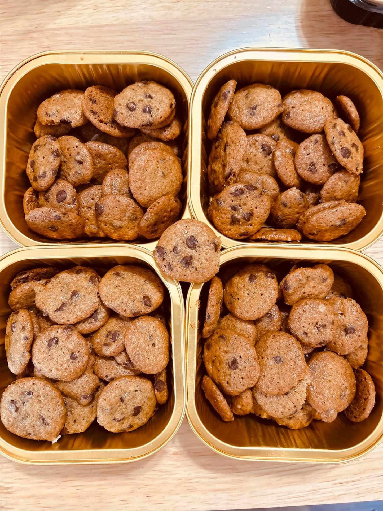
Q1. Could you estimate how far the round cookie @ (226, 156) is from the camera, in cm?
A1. Looks like 26.7 cm.

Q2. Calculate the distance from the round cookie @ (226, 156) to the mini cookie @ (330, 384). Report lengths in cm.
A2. Looks like 15.9 cm.

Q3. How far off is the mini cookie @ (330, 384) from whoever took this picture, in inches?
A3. I'd estimate 10.4 in.

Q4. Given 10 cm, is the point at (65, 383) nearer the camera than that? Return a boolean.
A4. False

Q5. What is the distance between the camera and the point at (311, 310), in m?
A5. 0.269 m or so.

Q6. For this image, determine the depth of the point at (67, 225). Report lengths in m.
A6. The camera is 0.271 m from the point at (67, 225).

